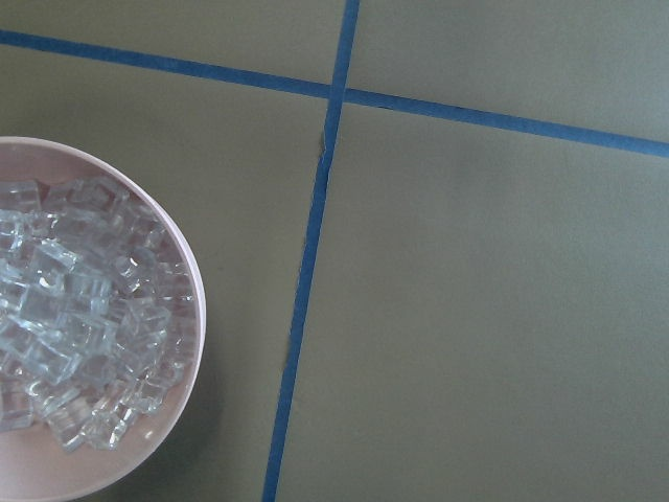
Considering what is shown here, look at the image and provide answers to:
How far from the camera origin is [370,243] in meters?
0.356

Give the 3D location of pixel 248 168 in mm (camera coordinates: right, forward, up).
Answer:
(-64, 352, 59)

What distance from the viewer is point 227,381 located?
36.0 centimetres

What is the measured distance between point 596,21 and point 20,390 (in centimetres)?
46.7

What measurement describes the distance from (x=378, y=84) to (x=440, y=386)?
0.746 feet

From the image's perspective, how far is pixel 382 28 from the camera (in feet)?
1.143

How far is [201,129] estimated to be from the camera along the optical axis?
351 millimetres

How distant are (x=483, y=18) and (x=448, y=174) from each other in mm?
114

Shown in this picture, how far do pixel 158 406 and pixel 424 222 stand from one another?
0.220 metres

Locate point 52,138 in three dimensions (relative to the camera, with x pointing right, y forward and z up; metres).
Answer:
(-0.206, 0.351, 0.081)

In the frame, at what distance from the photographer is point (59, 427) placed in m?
0.304

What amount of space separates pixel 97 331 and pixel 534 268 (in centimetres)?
30.4

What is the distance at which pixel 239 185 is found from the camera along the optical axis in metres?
0.353

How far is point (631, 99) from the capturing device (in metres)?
0.352

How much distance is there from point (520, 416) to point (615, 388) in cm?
7.5

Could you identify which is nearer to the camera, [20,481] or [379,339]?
[20,481]

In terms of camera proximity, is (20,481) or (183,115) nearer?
(20,481)

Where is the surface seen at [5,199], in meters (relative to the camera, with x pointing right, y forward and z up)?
(-0.207, 0.302, 0.032)

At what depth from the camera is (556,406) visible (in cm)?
36.3

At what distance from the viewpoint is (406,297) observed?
1.175 ft
